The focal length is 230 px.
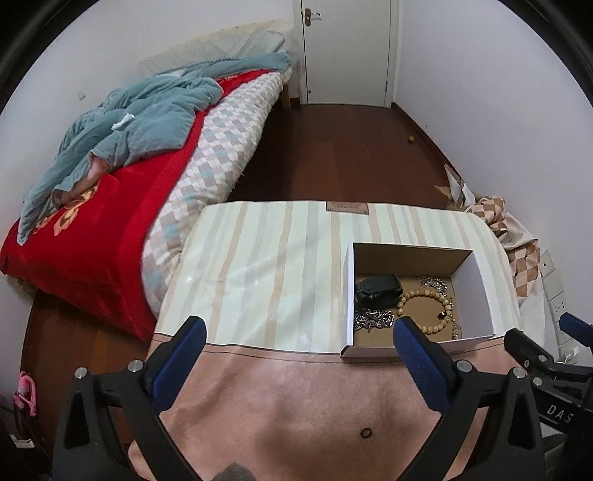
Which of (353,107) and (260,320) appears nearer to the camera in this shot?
(260,320)

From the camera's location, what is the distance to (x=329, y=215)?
36.8 cm

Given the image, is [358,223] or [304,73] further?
[304,73]

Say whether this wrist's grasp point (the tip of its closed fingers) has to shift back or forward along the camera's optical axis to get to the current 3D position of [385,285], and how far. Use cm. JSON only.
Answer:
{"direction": "forward", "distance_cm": 10.8}

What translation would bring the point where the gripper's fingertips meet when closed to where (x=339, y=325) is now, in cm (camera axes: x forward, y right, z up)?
(13.5, 5.0, -5.6)

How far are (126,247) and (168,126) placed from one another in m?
0.377

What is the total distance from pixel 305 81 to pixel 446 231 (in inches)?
81.51

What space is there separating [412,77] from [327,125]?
88.6 centimetres

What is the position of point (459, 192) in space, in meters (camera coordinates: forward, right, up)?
(0.701, 0.623, 0.227)

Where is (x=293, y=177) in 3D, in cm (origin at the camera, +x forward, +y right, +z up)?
(115.9, -2.8, 39.2)

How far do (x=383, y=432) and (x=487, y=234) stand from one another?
38.6cm

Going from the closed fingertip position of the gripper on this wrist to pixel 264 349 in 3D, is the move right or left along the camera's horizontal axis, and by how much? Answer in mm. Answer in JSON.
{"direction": "left", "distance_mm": 41}

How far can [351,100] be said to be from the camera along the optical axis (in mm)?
1834

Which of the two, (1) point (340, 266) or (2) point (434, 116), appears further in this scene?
(2) point (434, 116)

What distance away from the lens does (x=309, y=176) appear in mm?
1157

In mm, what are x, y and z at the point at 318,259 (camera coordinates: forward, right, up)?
(321, 28, -11)

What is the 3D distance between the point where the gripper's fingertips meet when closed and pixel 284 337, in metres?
0.147

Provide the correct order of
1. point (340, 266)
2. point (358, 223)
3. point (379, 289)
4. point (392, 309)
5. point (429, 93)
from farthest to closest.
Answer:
1. point (429, 93)
2. point (358, 223)
3. point (340, 266)
4. point (392, 309)
5. point (379, 289)

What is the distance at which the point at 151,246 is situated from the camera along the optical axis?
12.42 inches

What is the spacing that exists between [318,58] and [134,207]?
2.060 meters

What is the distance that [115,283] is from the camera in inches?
12.11

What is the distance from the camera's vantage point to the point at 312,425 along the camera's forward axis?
0.196m

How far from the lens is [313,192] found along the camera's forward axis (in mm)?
1080

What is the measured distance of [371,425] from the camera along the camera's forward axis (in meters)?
0.190

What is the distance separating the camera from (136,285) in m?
0.302

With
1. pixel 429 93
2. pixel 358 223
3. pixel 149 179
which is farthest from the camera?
pixel 429 93

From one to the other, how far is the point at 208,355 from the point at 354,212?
0.311m
